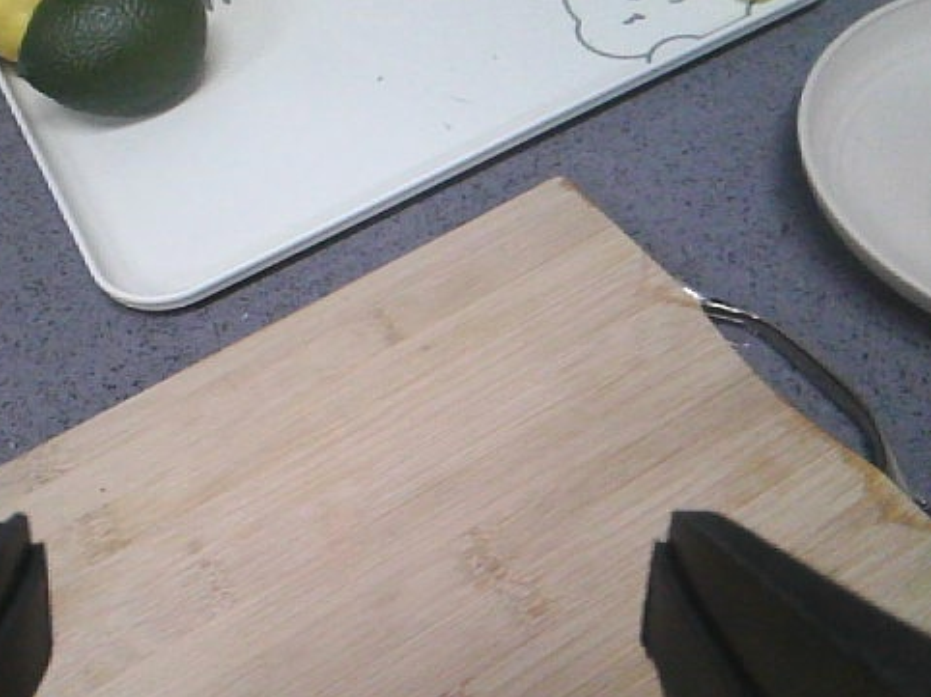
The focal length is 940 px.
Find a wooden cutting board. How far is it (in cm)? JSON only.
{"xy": [352, 549], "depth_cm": 30.3}
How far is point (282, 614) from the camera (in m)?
0.29
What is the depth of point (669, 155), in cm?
40.3
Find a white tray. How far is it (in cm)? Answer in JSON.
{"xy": [377, 62], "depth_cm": 45.9}
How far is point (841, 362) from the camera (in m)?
0.34
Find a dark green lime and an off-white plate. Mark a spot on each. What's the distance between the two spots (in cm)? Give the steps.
Dark green lime: at (112, 47), depth ~ 41.6 cm
Off-white plate: at (879, 99), depth ~ 39.2 cm
Offset across the image ~ 32.2 cm
Depth offset = 41.6 - 39.2 = 2.4 cm
Straight-line distance = sqrt(offset across the image**2 + depth offset**2) = sqrt(32.2**2 + 2.4**2) = 32.3 cm
